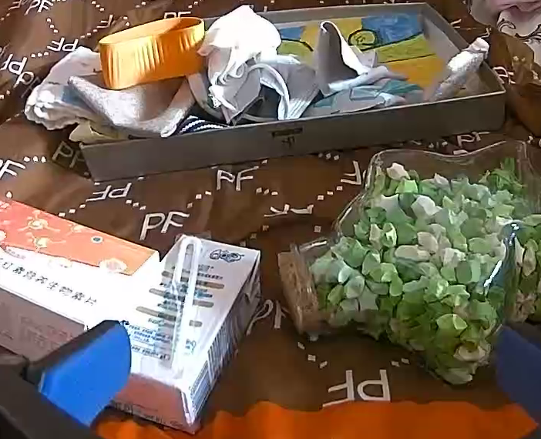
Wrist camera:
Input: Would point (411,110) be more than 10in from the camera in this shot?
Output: yes
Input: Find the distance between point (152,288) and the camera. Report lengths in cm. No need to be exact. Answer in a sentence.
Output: From the viewpoint of this photo, point (152,288) is 31cm away.
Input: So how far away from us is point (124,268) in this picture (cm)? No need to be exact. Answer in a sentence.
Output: The distance from the camera to point (124,268) is 30cm.
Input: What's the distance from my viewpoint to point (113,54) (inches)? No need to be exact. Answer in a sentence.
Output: Measured from the camera, point (113,54) is 17in away.
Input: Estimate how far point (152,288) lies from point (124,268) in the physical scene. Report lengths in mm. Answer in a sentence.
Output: A string stretched from point (124,268) to point (152,288) would measure 19mm.
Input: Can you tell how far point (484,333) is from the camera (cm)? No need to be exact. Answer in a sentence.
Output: The z-distance from the camera to point (484,333) is 25cm.
